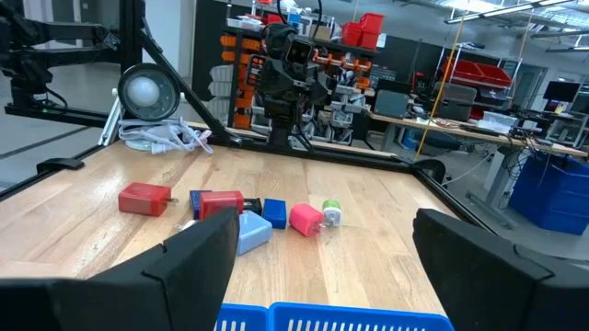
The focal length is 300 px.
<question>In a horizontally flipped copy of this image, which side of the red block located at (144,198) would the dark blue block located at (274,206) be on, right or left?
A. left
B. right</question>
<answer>A</answer>
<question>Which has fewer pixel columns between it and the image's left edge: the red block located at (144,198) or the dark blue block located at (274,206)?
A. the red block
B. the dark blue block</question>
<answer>A</answer>
